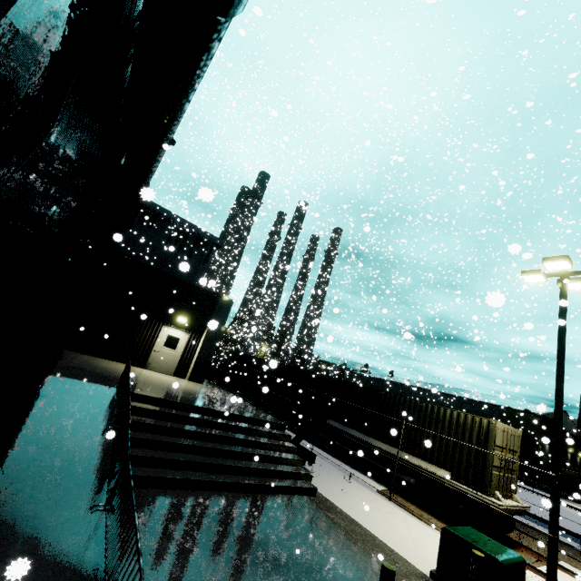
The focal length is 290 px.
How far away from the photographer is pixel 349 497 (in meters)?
10.8

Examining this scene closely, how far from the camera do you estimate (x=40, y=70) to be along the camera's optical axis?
2766mm

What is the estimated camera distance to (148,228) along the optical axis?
30531 mm

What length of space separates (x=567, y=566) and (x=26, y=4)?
745 inches

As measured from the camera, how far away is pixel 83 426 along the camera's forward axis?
6457 millimetres

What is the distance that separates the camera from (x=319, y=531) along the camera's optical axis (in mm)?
7348

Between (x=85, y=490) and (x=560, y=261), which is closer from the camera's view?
(x=85, y=490)

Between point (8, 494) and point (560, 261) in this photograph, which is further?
point (560, 261)

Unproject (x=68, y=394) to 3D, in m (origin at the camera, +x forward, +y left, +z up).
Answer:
(7.36, 5.62, -2.63)

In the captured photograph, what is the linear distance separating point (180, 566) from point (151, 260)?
29775 mm

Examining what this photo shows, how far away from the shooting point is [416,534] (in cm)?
942

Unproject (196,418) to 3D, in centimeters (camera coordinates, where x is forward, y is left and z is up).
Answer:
(950, 307, -420)

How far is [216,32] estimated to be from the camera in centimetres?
514

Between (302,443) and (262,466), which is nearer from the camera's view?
(262,466)

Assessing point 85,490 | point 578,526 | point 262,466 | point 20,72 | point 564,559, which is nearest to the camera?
point 20,72

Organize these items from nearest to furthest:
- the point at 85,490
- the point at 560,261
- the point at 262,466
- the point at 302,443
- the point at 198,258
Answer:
the point at 85,490
the point at 262,466
the point at 560,261
the point at 302,443
the point at 198,258

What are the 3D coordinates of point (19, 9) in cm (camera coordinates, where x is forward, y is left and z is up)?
(211, 197, 204)

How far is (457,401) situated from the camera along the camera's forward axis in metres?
41.6

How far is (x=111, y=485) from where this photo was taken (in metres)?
4.86

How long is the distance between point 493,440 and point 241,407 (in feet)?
32.8

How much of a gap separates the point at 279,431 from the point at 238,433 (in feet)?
6.43

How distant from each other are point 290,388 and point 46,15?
21.7 metres

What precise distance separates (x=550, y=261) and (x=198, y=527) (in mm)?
13100
